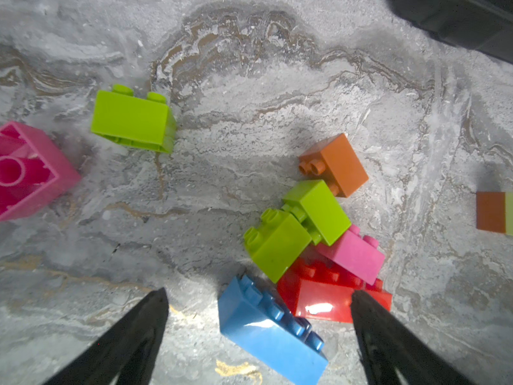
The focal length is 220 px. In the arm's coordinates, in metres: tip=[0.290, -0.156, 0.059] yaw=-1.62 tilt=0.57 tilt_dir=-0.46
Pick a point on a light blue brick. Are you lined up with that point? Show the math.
Light blue brick: pixel (268, 330)
Spot straight below the gripper: (240, 266)
Error right in the picture ≈ 0.010 m
Error up in the picture ≈ -0.024 m
Picture right, in the arm's axes = (cos(yaw), sin(yaw)) = (cos(-1.62), sin(-1.62)) = (-0.049, -0.999)
Picture up, in the arm's axes = (-sin(yaw), cos(yaw)) = (0.999, -0.049)
Move = error right × picture right + error up × picture up = 0.010 × (-0.049, -0.999) + (-0.024) × (0.999, -0.049) = (-0.024, -0.009) m
Target = tip + move = (0.290, -0.156) + (-0.024, -0.009) = (0.266, -0.165) m
Distance to move = √((-0.024)² + (-0.009)²) = 0.026 m
Lined up (within 0.02 m)? 0.026 ≥ 0.02, so no
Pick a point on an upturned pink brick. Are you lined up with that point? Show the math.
Upturned pink brick: pixel (13, 169)
Spot straight below the gripper: (240, 266)
Error right in the picture ≈ -0.113 m
Error up in the picture ≈ 0.057 m
Picture right, in the arm's axes = (cos(yaw), sin(yaw)) = (cos(-1.62), sin(-1.62)) = (-0.049, -0.999)
Picture up, in the arm's axes = (-sin(yaw), cos(yaw)) = (0.999, -0.049)
Move = error right × picture right + error up × picture up = -0.113 × (-0.049, -0.999) + 0.057 × (0.999, -0.049) = (0.062, 0.110) m
Target = tip + move = (0.290, -0.156) + (0.062, 0.110) = (0.352, -0.046) m
Distance to move = √(0.062² + 0.110²) = 0.126 m
Lined up (within 0.02 m)? 0.126 ≥ 0.02, so no
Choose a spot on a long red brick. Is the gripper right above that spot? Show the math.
Long red brick: pixel (319, 301)
Spot straight below the gripper: (240, 266)
Error right in the picture ≈ 0.041 m
Error up in the picture ≈ -0.013 m
Picture right, in the arm's axes = (cos(yaw), sin(yaw)) = (cos(-1.62), sin(-1.62)) = (-0.049, -0.999)
Picture up, in the arm's axes = (-sin(yaw), cos(yaw)) = (0.999, -0.049)
Move = error right × picture right + error up × picture up = 0.041 × (-0.049, -0.999) + (-0.013) × (0.999, -0.049) = (-0.015, -0.040) m
Target = tip + move = (0.290, -0.156) + (-0.015, -0.040) = (0.275, -0.196) m
Distance to move = √((-0.015)² + (-0.040)²) = 0.043 m
Lined up (within 0.02 m)? 0.043 ≥ 0.02, so no
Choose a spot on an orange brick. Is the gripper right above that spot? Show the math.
Orange brick: pixel (339, 163)
Spot straight below the gripper: (240, 266)
Error right in the picture ≈ 0.053 m
Error up in the picture ≈ 0.062 m
Picture right, in the arm's axes = (cos(yaw), sin(yaw)) = (cos(-1.62), sin(-1.62)) = (-0.049, -0.999)
Picture up, in the arm's axes = (-sin(yaw), cos(yaw)) = (0.999, -0.049)
Move = error right × picture right + error up × picture up = 0.053 × (-0.049, -0.999) + 0.062 × (0.999, -0.049) = (0.059, -0.056) m
Target = tip + move = (0.290, -0.156) + (0.059, -0.056) = (0.349, -0.212) m
Distance to move = √(0.059² + (-0.056)²) = 0.081 m
Lined up (within 0.02 m)? 0.081 ≥ 0.02, so no
